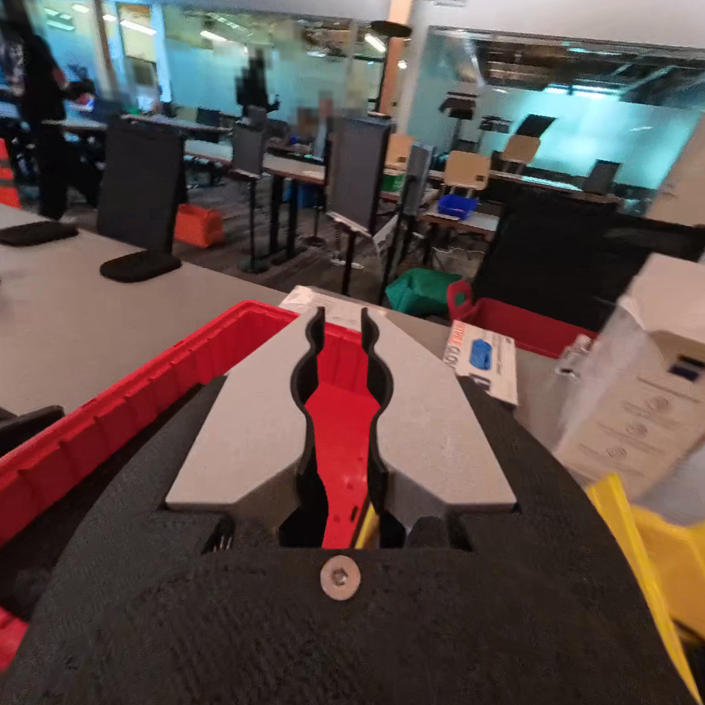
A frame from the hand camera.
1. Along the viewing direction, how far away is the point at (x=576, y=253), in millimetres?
The camera is 940 mm from the point at (x=576, y=253).
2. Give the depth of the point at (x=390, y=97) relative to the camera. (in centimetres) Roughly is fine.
I'd say 431 cm.
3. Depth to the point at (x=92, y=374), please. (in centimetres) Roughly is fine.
54 cm, roughly.
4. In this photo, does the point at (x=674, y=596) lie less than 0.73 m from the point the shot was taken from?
Yes
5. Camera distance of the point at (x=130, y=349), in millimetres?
About 605 mm.
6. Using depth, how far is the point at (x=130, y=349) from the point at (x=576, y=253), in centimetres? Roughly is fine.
About 109 cm, straight-line.
